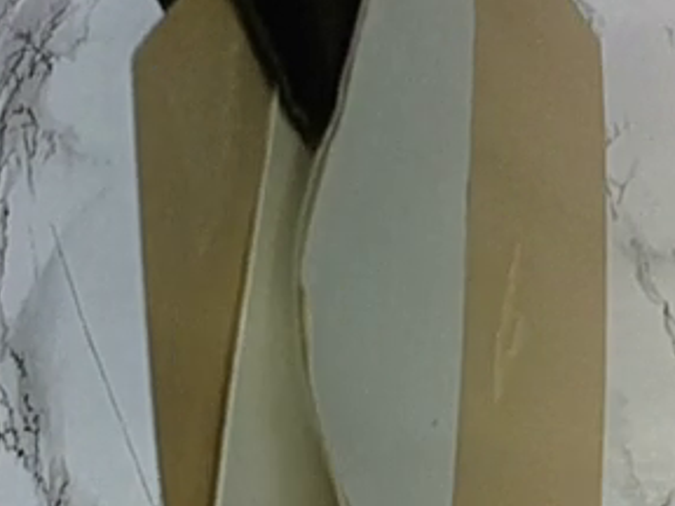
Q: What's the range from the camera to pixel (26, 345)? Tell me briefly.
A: 26.6 cm or so.
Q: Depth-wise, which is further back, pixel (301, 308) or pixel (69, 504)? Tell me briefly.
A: Probably pixel (69, 504).
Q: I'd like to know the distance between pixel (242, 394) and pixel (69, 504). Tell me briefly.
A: approx 18.3 cm
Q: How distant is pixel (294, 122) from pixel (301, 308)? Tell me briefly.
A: Best guess: 2.3 cm.
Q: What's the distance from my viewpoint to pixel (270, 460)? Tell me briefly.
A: 8.9 cm.
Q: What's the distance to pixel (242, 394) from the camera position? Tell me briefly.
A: The camera is 8.6 cm from pixel (242, 394).
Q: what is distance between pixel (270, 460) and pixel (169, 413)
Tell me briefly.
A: Roughly 1.5 cm in a straight line.
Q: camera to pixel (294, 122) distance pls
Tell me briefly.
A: It's about 9.7 cm away.
